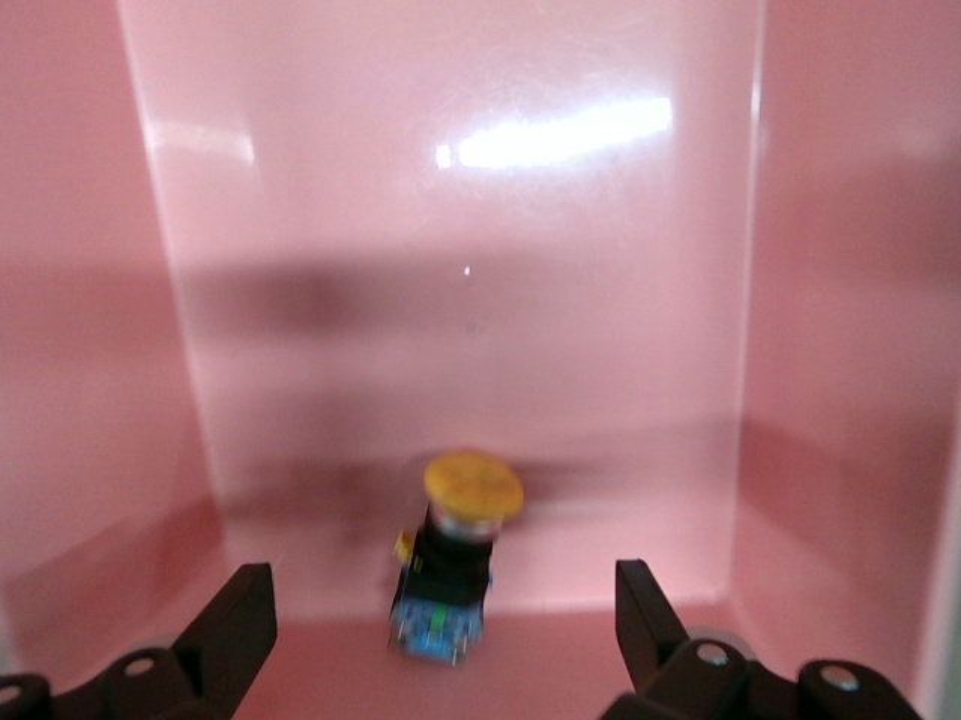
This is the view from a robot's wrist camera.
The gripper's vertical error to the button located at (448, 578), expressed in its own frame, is 3 centimeters down.
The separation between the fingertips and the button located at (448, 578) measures 6 centimeters.
